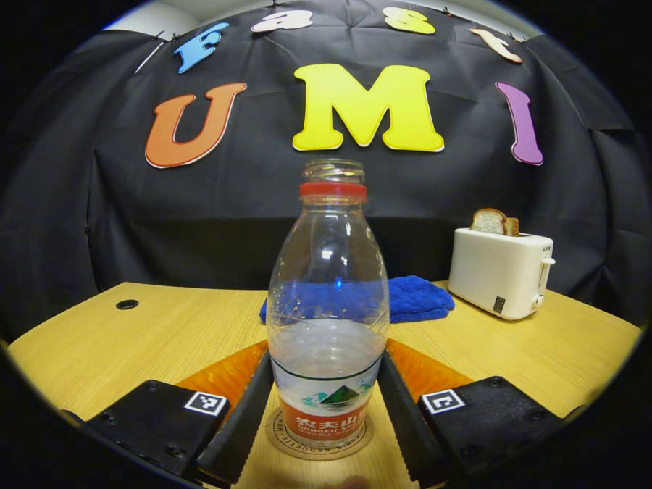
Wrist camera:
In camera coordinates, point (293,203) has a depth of 446 millimeters.
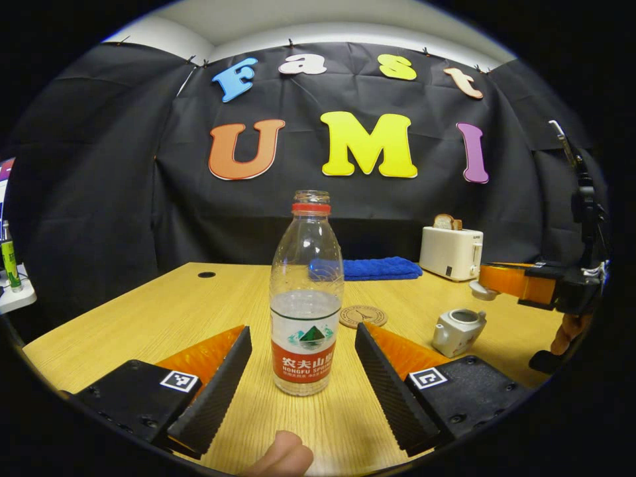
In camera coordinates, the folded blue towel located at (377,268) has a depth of 572 millimeters.
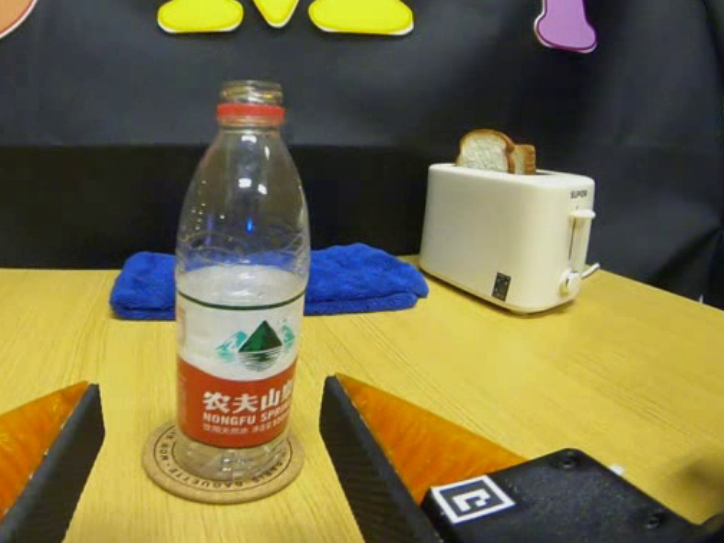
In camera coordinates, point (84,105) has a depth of 425 millimeters.
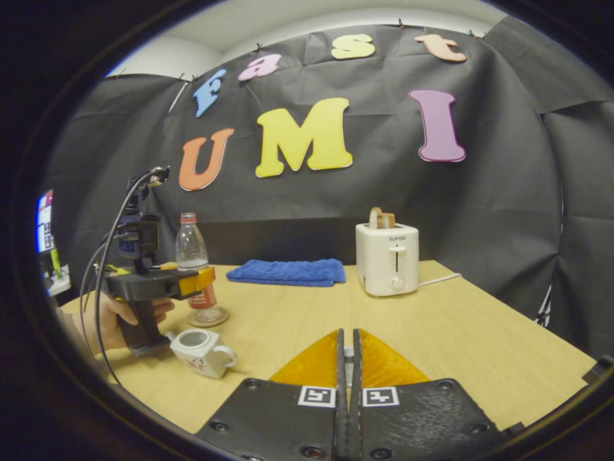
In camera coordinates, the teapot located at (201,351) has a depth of 176 millimeters.
